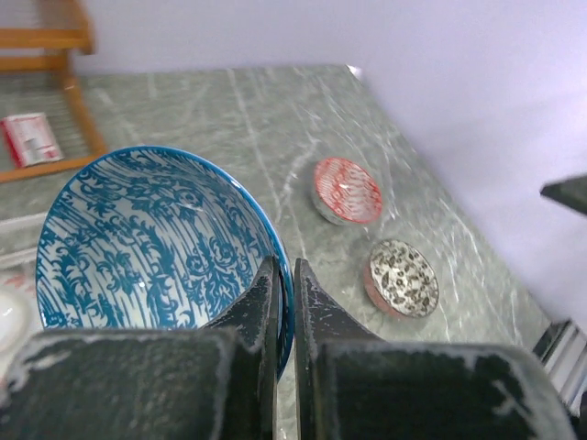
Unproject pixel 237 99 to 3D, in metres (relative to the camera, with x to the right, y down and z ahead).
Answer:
(-0.097, -0.217, 0.631)

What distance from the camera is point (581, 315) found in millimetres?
672

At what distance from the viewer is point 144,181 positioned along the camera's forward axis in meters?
0.152

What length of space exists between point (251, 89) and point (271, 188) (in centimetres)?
22.5

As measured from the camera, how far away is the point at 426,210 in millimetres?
693

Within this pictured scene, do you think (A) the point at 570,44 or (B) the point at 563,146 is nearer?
(A) the point at 570,44

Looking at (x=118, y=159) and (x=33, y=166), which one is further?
(x=33, y=166)

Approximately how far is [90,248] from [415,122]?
0.791 meters

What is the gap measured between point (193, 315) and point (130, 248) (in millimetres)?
45

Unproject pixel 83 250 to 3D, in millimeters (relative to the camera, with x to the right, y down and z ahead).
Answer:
(-98, 13, 167)

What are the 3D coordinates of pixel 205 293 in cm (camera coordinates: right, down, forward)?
(-4.2, 3.5, 17.6)

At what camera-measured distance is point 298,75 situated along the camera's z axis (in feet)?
2.459

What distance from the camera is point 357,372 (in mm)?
33

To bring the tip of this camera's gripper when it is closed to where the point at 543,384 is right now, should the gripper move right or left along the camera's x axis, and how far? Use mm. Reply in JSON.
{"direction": "right", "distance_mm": 22}

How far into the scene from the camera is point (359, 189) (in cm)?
59.0

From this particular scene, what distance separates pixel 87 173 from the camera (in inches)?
5.86

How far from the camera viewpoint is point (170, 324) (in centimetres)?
17.6

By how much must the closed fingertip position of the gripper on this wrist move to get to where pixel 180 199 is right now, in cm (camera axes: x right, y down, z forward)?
(-5.2, -2.9, 1.4)

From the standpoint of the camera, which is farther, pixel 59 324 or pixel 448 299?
pixel 448 299

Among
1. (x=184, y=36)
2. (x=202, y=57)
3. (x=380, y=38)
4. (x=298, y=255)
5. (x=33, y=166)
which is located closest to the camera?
(x=33, y=166)

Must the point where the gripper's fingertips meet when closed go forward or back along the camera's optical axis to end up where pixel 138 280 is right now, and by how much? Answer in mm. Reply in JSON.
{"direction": "forward", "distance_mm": 28}

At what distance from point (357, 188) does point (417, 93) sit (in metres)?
0.355

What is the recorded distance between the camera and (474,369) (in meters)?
0.033

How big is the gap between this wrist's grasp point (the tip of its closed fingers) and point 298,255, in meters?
0.363

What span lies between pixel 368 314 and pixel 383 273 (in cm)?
7.2

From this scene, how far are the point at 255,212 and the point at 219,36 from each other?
572mm

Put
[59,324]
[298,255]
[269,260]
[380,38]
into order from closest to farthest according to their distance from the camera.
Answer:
1. [269,260]
2. [59,324]
3. [298,255]
4. [380,38]
